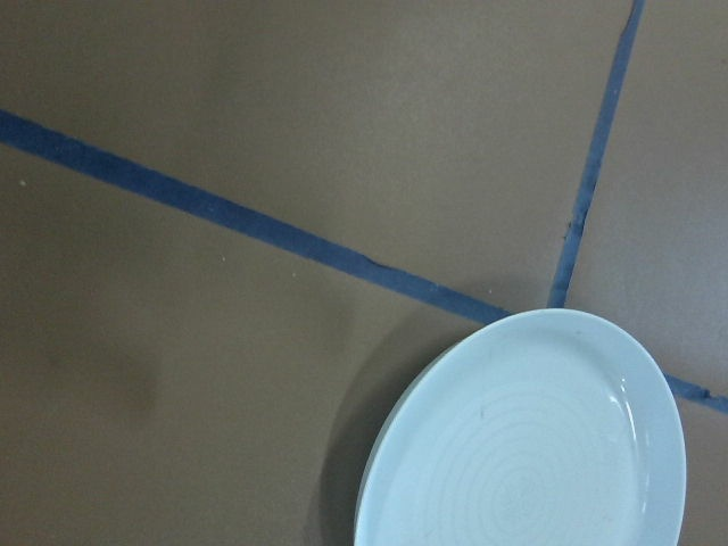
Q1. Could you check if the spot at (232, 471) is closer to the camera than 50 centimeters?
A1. Yes

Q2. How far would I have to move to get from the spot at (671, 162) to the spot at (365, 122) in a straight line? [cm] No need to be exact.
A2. 18 centimeters

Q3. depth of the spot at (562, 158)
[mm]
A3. 257 millimeters

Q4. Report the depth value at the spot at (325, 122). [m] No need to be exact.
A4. 0.21 meters

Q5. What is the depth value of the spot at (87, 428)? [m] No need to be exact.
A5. 0.18 meters

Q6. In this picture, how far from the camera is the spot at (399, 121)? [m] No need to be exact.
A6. 0.22 meters

